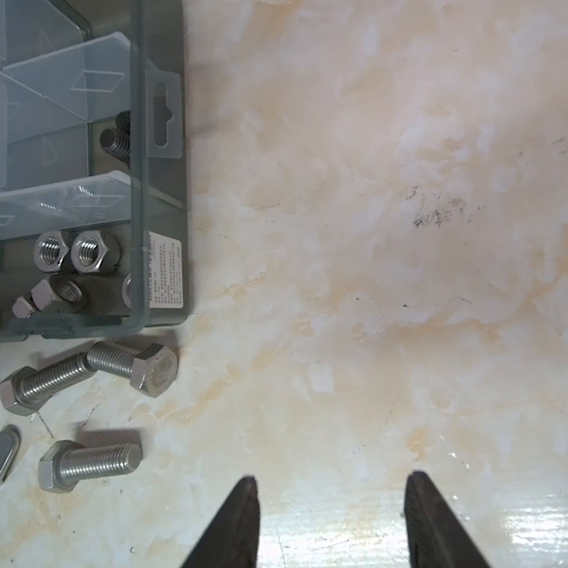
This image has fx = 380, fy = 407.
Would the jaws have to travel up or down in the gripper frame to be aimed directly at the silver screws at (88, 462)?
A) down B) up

A) down

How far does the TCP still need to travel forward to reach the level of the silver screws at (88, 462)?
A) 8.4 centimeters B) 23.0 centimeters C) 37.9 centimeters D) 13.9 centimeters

A) 8.4 centimeters

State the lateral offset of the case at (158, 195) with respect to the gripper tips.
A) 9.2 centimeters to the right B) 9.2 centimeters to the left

B) 9.2 centimeters to the left

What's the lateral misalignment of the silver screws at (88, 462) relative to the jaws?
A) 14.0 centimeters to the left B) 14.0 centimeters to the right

A) 14.0 centimeters to the left

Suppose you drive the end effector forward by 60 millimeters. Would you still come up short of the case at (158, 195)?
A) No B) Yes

B) Yes

